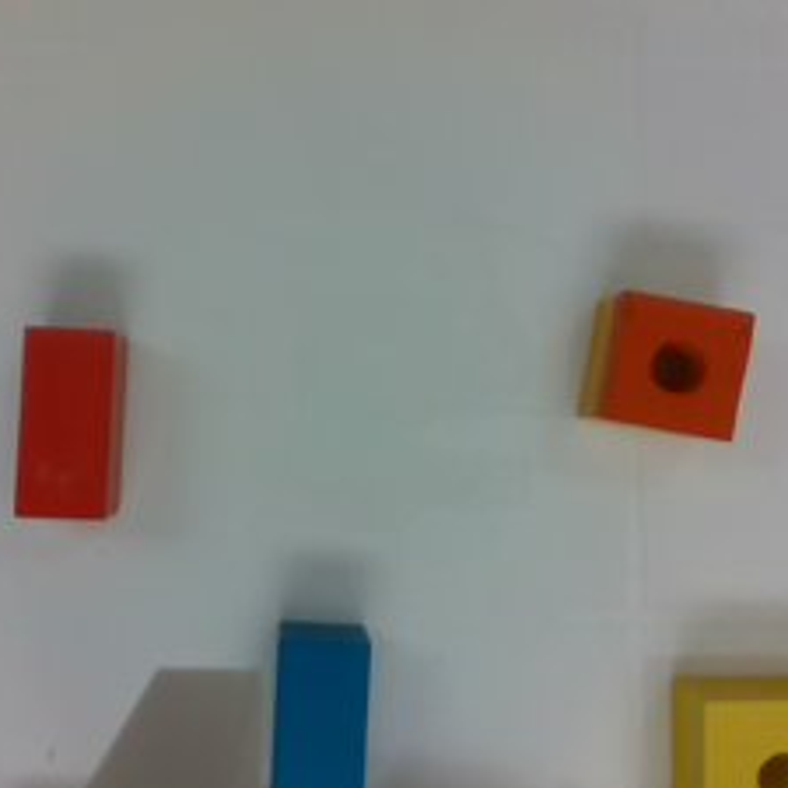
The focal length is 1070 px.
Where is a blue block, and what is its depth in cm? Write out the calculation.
Location: (323, 726)
Edges: (273, 726), (367, 731)
Size in pixels = √((367 − 273)² + (731 − 726)²) = 94 px
Actual size ≈ 2.9 cm
Depth = focal length × actual size / size in pixels = 1070 × 2.9 / 94 = 33.0 cm
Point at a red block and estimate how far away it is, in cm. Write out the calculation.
Location: (71, 422)
Edges: (67, 516), (76, 327)
Size in pixels = √((76 − 67)² + (516 − 327)²) = 189 px
Actual size ≈ 5.9 cm
Depth = focal length × actual size / size in pixels = 1070 × 5.9 / 189 = 33.4 cm
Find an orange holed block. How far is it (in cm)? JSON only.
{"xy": [667, 365], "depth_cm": 34.5}
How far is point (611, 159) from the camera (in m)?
0.359
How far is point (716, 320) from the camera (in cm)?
32.9
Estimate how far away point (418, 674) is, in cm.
36.2
